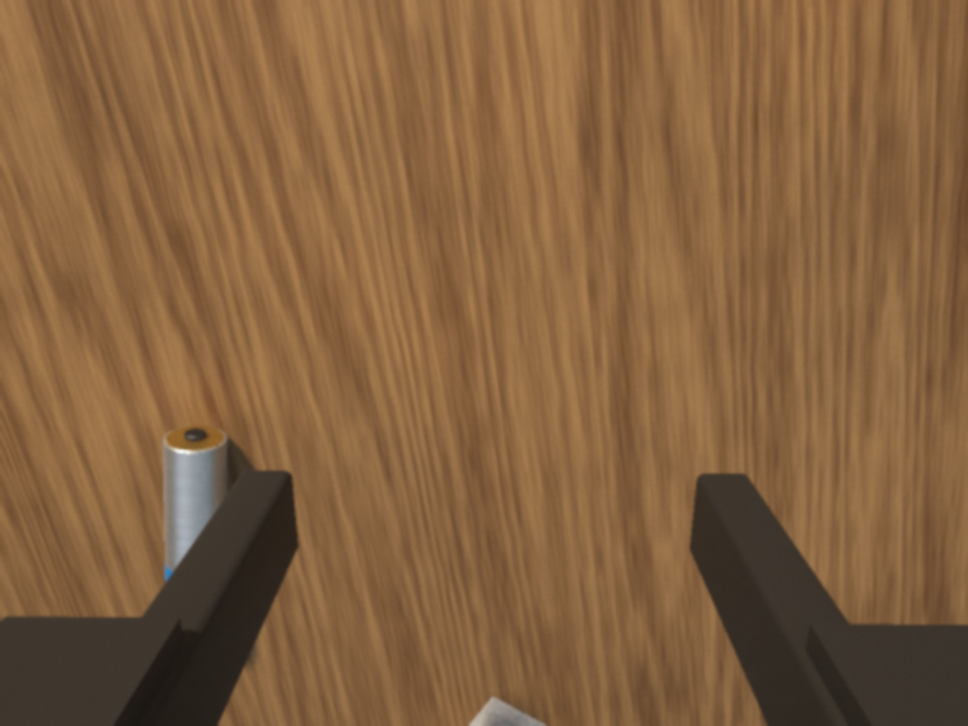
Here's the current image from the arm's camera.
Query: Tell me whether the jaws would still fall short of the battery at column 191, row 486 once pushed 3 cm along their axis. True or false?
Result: true
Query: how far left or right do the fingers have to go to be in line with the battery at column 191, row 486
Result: left 7.0 cm
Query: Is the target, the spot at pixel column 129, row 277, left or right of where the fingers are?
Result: left
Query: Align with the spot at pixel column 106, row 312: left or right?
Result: left
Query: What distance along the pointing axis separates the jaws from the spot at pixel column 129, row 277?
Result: 6.3 cm
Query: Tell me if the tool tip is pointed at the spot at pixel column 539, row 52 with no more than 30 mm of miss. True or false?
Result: false
